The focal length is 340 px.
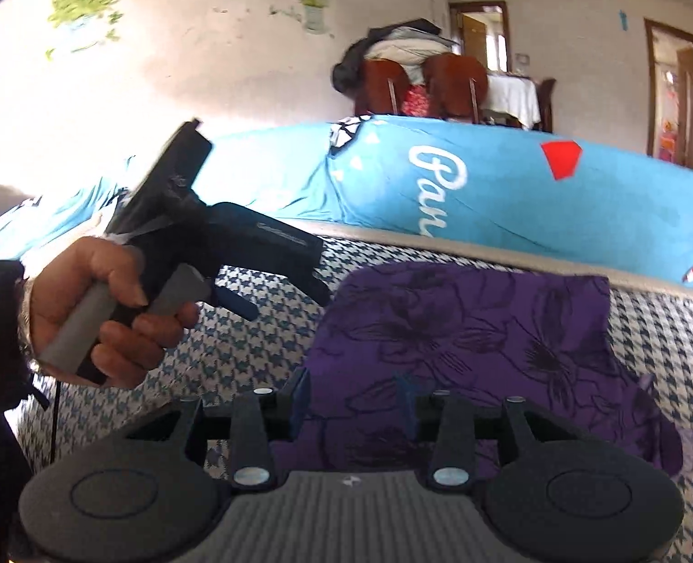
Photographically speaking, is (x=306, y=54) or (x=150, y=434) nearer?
(x=150, y=434)

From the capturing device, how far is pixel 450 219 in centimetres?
45.6

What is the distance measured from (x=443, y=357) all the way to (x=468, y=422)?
0.17 m

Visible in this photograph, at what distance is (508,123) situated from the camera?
1717 millimetres

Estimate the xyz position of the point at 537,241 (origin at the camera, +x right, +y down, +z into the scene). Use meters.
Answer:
(0.255, -0.056, 0.401)

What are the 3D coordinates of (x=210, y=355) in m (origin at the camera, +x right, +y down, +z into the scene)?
(-0.133, 0.071, 0.306)

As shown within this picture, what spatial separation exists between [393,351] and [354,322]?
4.3cm

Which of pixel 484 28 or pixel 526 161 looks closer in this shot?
pixel 526 161

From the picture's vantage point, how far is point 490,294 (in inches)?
10.38

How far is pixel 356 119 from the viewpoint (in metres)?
0.51

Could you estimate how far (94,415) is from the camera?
23.4 cm

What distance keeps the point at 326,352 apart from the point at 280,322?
90mm

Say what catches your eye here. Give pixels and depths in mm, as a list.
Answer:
- blue sheet [485,185]: 420 mm
- purple floral garment [462,340]: 243 mm

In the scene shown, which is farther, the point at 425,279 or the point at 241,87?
the point at 241,87

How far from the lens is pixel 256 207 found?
2.025 feet

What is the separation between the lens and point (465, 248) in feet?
1.44

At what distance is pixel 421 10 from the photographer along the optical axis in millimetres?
2317

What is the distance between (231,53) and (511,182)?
1509 mm
